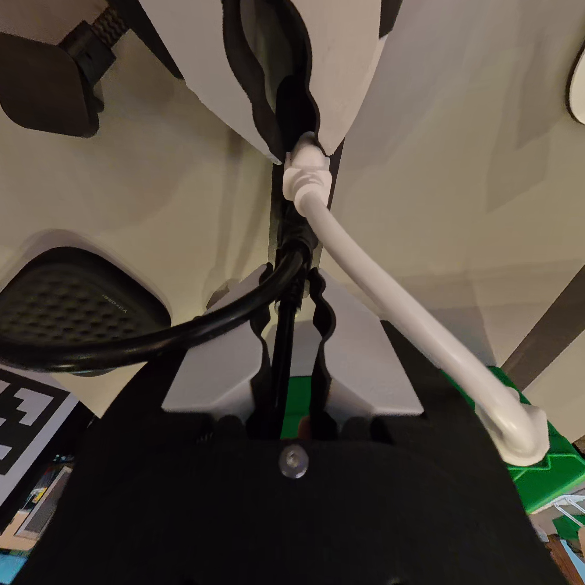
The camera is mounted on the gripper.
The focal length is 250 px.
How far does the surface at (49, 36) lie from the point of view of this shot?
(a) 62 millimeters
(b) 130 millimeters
b
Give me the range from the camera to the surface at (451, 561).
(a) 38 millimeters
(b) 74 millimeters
a
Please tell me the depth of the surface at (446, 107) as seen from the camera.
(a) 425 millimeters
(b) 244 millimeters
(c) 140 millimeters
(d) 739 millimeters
c
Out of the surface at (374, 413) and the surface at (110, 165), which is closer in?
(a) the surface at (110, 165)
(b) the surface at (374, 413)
b
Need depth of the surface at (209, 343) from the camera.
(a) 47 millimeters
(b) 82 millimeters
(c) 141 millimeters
b
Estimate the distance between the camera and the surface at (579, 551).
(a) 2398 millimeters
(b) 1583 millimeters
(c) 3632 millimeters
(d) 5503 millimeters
a
